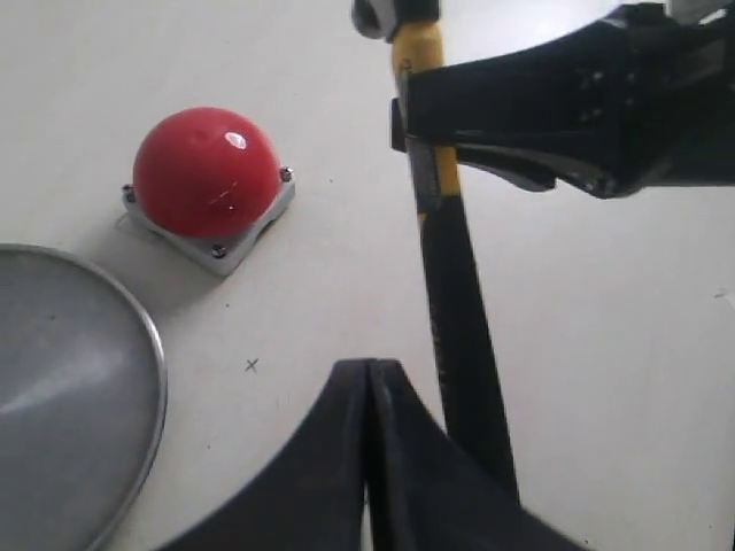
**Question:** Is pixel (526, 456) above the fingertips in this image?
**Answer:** No.

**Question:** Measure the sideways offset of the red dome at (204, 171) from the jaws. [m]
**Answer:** Probably 0.096 meters to the left.

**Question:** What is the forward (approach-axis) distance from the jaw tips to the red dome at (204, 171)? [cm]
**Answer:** Something like 22.7 centimeters.

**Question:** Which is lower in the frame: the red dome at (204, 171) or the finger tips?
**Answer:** The finger tips are lower in the frame.

